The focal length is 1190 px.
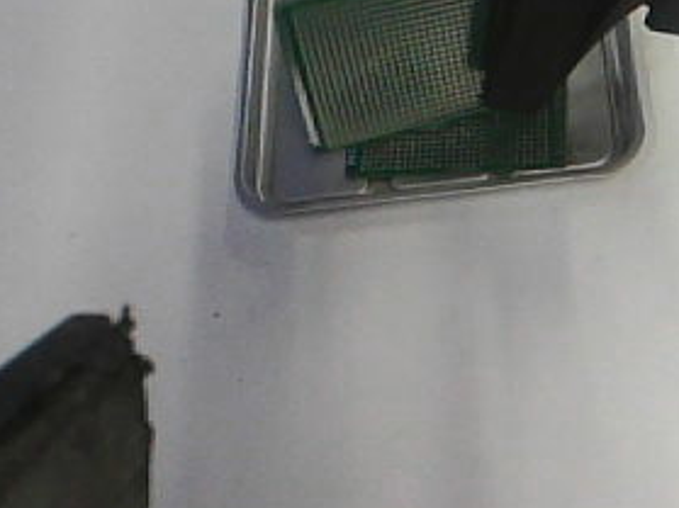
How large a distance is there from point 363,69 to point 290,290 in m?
0.08

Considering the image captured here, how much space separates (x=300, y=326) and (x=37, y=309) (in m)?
0.10

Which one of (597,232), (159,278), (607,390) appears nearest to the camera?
(607,390)

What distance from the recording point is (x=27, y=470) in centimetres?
9.0

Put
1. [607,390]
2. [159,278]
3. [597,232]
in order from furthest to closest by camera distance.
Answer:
[159,278]
[597,232]
[607,390]

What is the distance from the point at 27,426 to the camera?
92 mm

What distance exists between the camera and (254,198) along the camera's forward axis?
430 mm

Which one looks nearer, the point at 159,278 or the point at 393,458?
the point at 393,458

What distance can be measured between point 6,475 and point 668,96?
361 millimetres

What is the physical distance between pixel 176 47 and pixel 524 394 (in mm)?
203

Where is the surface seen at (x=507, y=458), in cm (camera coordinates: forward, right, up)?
(37.3, 5.2, -6.2)

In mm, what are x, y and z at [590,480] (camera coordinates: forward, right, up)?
(364, 75, -68)

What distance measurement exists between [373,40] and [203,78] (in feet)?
0.35

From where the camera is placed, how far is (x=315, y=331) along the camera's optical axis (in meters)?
0.41

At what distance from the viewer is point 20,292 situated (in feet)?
1.46

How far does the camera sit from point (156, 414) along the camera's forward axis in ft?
1.35

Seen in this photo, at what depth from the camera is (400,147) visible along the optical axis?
0.43m

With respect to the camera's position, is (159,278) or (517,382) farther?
(159,278)

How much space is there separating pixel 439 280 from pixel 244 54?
0.408 feet

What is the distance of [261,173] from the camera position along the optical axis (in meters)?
0.44

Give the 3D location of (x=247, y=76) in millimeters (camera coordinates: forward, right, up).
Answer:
(453, -35, 67)

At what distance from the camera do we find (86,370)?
100mm
